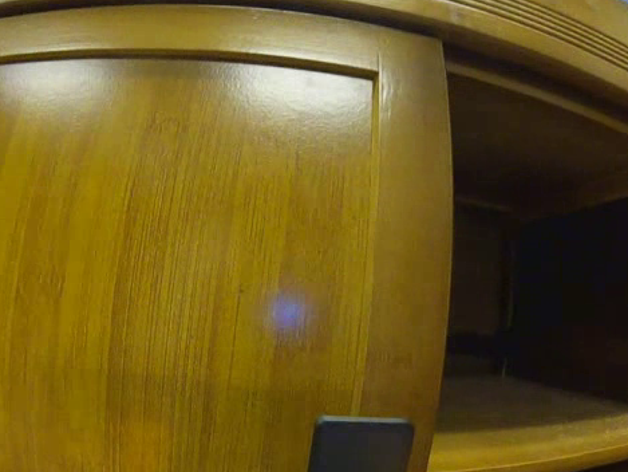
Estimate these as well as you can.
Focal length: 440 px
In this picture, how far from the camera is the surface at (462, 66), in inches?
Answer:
The surface at (462, 66) sits about 7.9 inches away.
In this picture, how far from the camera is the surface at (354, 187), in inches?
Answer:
The surface at (354, 187) sits about 6.6 inches away.
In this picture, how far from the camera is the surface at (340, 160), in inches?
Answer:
The surface at (340, 160) sits about 6.6 inches away.
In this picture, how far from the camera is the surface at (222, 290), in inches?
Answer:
The surface at (222, 290) sits about 6.0 inches away.
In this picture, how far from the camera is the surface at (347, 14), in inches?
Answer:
The surface at (347, 14) sits about 7.1 inches away.
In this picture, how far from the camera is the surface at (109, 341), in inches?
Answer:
The surface at (109, 341) sits about 5.5 inches away.
